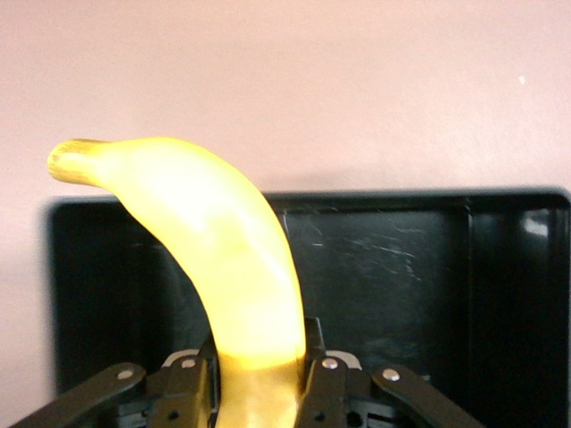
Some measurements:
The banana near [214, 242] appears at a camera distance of 10.5 cm.
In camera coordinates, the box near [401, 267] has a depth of 30.3 cm.
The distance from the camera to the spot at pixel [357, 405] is 10.6 cm.
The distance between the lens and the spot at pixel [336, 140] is 29.8 cm.
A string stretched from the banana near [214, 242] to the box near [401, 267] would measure 23.5 cm.
